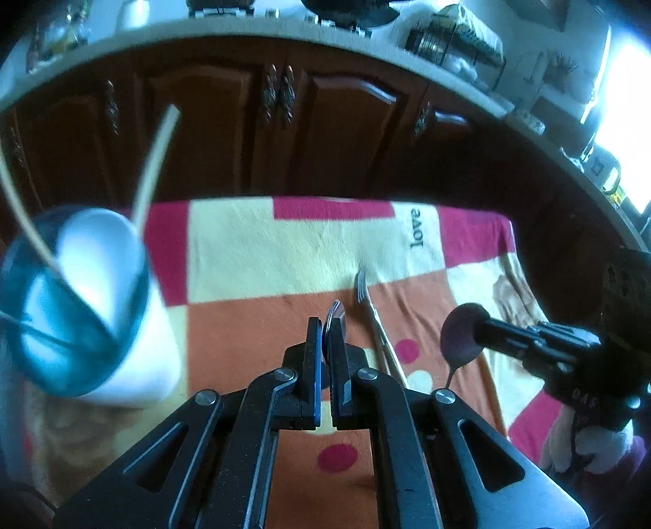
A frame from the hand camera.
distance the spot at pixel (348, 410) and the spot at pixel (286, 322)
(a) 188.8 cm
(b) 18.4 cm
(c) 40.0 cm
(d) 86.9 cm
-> (b) 18.4 cm
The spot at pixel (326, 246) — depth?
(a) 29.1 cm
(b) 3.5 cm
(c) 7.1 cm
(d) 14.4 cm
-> (a) 29.1 cm
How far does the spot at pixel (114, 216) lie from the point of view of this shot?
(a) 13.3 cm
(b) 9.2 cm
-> (b) 9.2 cm
